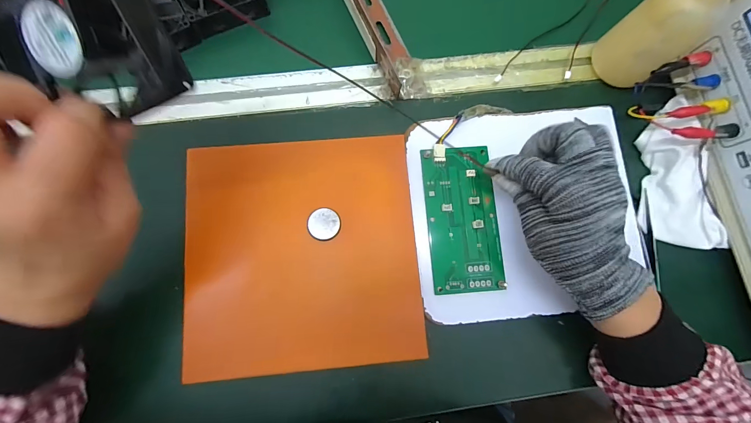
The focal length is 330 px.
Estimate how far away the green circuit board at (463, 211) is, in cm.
30.4
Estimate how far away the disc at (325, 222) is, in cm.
29.6
